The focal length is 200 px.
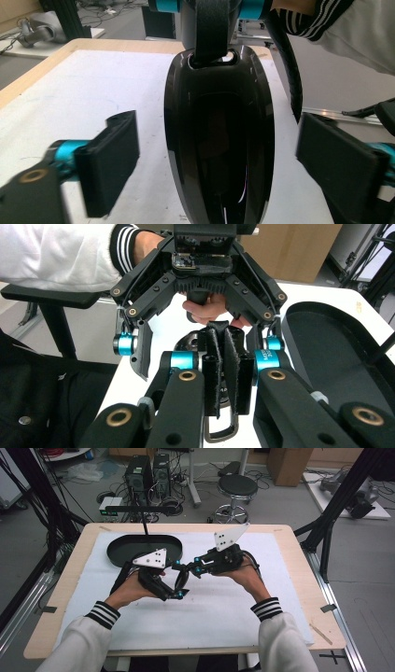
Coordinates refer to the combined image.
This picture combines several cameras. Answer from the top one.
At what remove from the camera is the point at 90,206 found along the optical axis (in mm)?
68

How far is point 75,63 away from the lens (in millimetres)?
468

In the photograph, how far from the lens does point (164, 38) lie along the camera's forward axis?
80.33 inches

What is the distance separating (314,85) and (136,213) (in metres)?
1.601

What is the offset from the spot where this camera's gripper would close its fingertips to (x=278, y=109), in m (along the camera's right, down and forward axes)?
(0.130, -0.012, 0.238)

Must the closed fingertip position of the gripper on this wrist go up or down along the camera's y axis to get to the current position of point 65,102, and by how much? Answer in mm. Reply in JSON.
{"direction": "up", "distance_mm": 23}

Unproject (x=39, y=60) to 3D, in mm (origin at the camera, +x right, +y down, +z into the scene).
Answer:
(-1377, -443, 1747)

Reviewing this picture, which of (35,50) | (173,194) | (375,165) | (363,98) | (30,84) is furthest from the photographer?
(35,50)

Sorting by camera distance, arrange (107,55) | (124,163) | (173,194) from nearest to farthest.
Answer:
(124,163)
(173,194)
(107,55)

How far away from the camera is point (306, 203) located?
0.231 meters

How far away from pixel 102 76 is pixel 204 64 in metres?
0.403

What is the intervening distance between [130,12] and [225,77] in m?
3.055

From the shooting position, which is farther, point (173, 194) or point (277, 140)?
point (277, 140)

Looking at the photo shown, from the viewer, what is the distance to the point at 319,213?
0.732 feet

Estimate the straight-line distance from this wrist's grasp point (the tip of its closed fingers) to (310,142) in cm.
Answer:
4.8

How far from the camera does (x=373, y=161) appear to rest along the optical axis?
2.38 inches

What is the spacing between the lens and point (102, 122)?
1.069 ft

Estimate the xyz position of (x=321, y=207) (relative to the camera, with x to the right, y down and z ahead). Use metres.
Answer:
(0.141, 0.108, 0.227)

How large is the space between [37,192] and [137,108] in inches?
11.90

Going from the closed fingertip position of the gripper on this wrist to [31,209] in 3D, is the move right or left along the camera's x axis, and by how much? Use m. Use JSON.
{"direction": "left", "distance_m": 0.051}

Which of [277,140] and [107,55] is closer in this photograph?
[277,140]

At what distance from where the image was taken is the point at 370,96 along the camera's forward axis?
1384 millimetres

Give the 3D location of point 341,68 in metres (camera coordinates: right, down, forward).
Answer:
(1.194, -0.360, 1.666)

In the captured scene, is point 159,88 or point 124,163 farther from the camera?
point 159,88

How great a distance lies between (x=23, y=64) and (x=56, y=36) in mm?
361

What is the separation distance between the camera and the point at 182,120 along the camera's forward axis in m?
0.087

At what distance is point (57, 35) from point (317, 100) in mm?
2214
